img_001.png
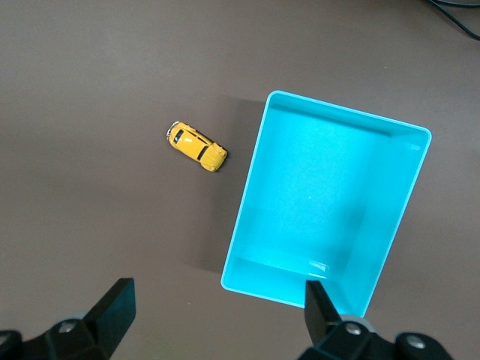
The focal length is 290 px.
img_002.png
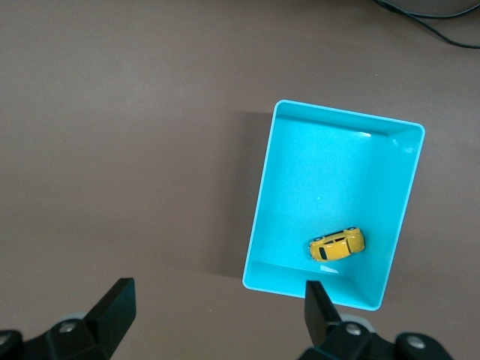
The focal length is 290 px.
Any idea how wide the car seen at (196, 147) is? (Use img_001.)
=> about 46 millimetres
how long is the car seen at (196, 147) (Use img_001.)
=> about 112 millimetres
